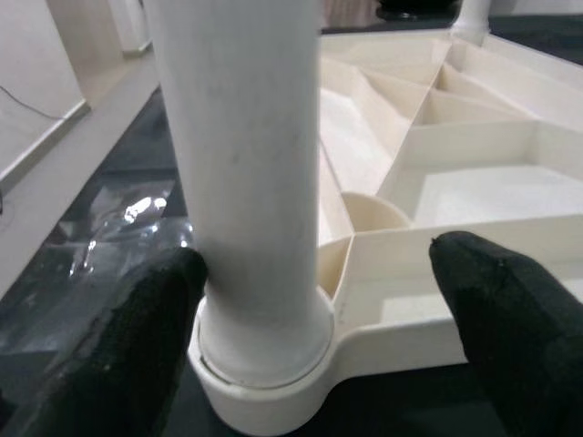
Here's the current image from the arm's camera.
What depth would a depth sensor at the camera report for point <180, 25>?
Options: 67 mm | 40 mm | 14 mm | 24 mm
67 mm
If I'm looking through this camera, how far away is point <289, 52>?
Options: 70 mm | 702 mm | 326 mm | 151 mm
70 mm
Kindly provide the distance between point <242, 71> and point <216, 343>.
Options: 79 mm | 121 mm
79 mm
Estimate, in the real 3D scene, the distance from point <289, 52> to point <167, 74>.
Options: 25 mm | 14 mm
25 mm
depth of point <167, 74>
Options: 74 mm | 276 mm | 39 mm | 143 mm
74 mm
camera to point <242, 71> distance pls
Options: 33 mm | 15 mm | 69 mm | 7 mm
69 mm
how far away is point <301, 128> from the camera in this shot
Options: 79 mm | 170 mm
79 mm
